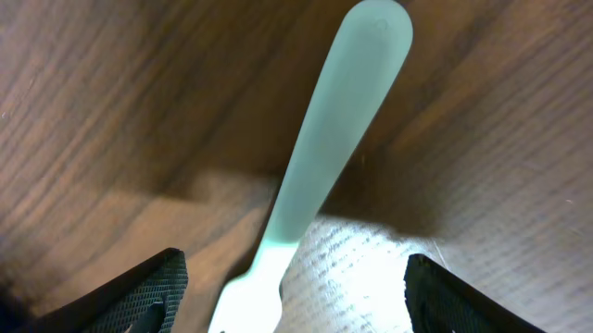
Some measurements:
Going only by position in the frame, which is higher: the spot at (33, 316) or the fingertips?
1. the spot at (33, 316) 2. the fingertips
2
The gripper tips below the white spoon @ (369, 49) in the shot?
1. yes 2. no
1
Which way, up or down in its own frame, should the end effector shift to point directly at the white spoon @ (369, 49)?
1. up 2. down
1
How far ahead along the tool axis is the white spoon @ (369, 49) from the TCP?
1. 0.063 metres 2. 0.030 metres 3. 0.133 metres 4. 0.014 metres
2
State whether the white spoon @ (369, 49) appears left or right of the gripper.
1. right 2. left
1
